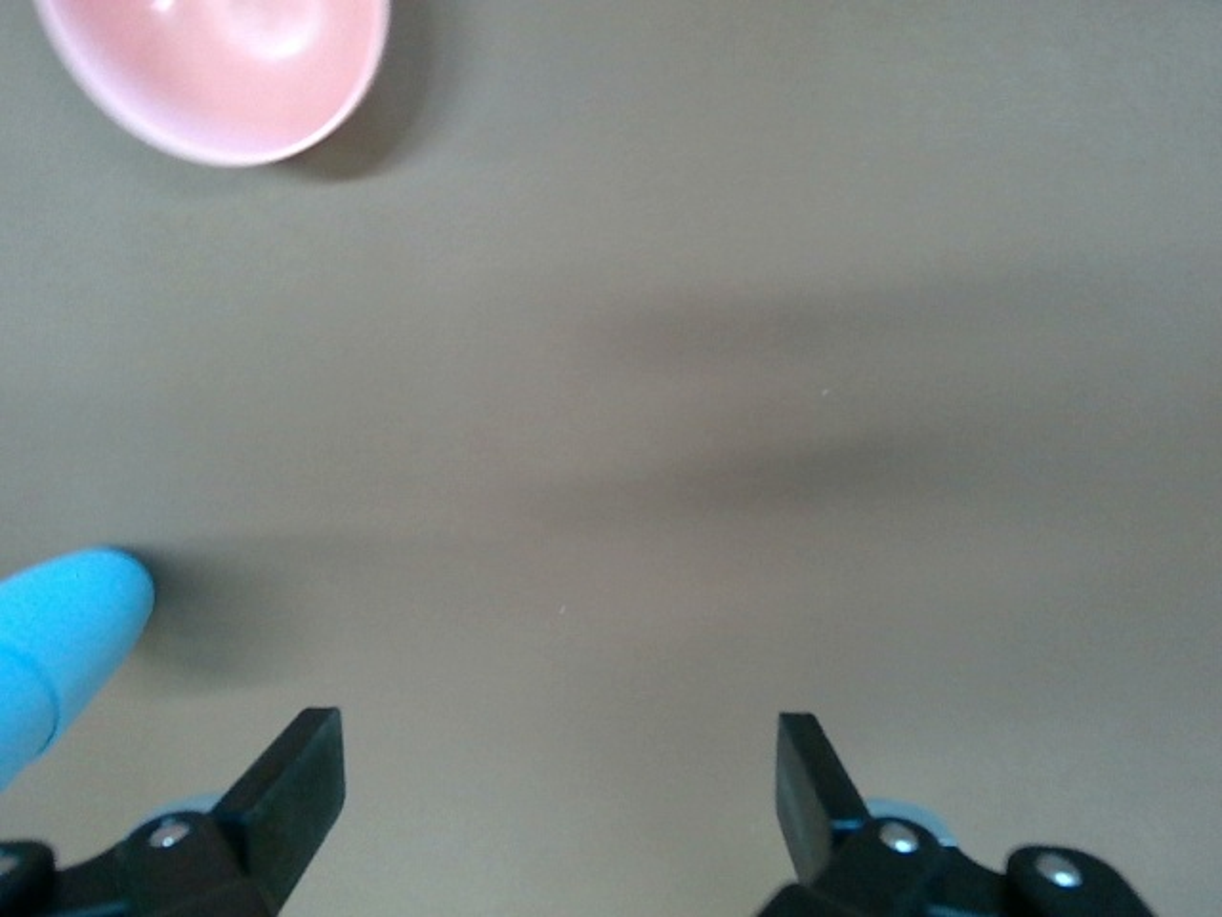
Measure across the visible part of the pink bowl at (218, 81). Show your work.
Real span ≈ 12.1 cm
Opposite edges: (79, 83), (369, 83)
Apparent span = 369 - 79 = 290 px
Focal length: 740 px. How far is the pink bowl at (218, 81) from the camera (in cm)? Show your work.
Depth = focal length × real span / apparent span = 740 × 12.1 / 290 = 30.9 cm
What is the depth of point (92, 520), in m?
0.42
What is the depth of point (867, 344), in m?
0.41
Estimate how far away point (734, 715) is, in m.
0.48
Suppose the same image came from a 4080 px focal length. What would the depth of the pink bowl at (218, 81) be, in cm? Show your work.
Depth = focal length × real span / apparent span = 4080 × 12.1 / 290 = 170.2 cm
